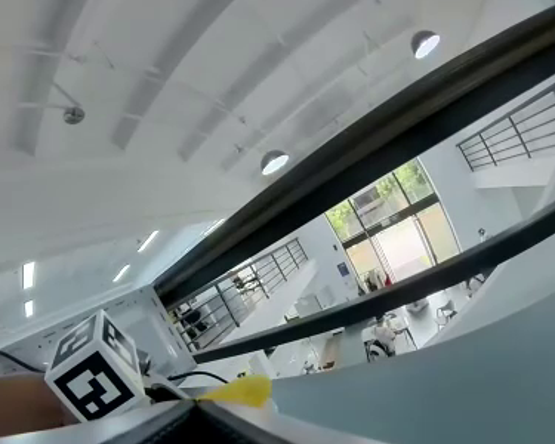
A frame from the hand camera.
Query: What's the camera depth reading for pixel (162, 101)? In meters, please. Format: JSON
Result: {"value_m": 3.01}
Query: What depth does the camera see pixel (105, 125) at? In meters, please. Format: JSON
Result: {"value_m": 2.59}
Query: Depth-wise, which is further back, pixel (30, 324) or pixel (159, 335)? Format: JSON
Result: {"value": "pixel (30, 324)"}
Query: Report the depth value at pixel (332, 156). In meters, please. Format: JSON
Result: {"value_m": 0.31}
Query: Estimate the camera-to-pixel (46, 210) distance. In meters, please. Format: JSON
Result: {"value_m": 1.66}
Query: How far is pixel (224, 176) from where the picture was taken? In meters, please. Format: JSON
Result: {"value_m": 5.51}
